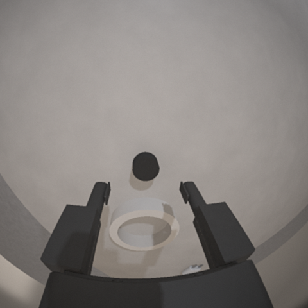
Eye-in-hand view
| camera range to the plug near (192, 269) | 0.288 m |
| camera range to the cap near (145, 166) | 0.153 m |
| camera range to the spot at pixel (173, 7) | 0.102 m |
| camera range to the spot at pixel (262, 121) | 0.167 m |
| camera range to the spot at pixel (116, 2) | 0.092 m |
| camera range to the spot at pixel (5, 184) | 0.854 m |
